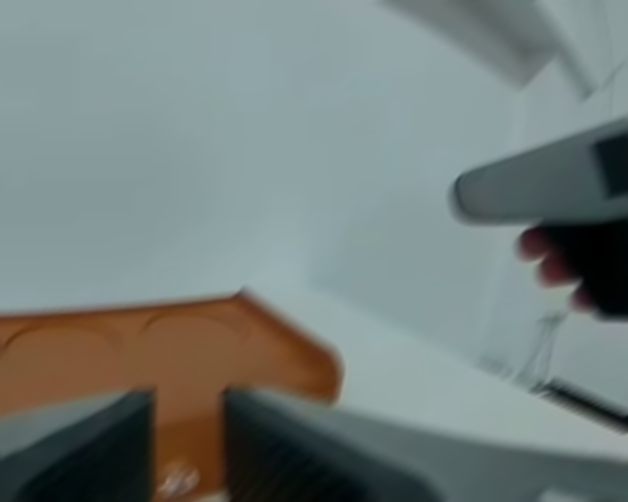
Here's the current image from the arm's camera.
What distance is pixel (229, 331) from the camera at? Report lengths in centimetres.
29 cm
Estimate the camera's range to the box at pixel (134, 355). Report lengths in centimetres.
22 cm
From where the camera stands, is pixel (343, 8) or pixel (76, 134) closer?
Pixel (76, 134)
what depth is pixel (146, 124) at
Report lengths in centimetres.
40 cm
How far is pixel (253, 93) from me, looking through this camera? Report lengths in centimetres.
50 cm
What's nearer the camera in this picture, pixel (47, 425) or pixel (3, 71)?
Pixel (47, 425)
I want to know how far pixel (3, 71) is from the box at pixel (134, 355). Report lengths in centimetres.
34 cm
